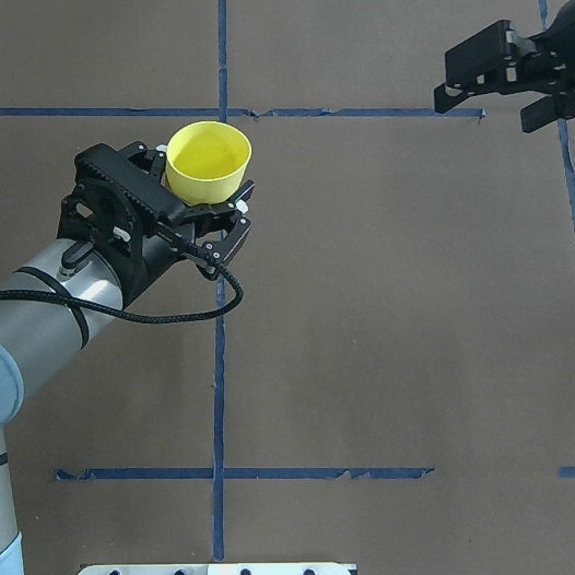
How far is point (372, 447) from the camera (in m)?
0.764
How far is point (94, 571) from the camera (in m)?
0.713
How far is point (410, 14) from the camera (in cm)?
94.5
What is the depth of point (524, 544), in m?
0.737
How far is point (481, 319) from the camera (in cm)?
81.6
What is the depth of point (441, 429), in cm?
77.1
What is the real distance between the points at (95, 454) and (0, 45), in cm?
49.5
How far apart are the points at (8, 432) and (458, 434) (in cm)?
45.2
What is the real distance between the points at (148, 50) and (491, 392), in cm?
55.0
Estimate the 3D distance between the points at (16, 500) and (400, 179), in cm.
52.3
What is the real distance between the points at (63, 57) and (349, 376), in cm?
50.1
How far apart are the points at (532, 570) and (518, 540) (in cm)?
2.8
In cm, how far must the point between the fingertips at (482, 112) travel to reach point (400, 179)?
23.0
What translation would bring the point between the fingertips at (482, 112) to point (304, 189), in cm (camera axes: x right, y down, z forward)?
-13.1, 6.1, 22.1
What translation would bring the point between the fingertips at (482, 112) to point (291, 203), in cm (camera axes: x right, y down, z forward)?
-14.6, 7.7, 21.5
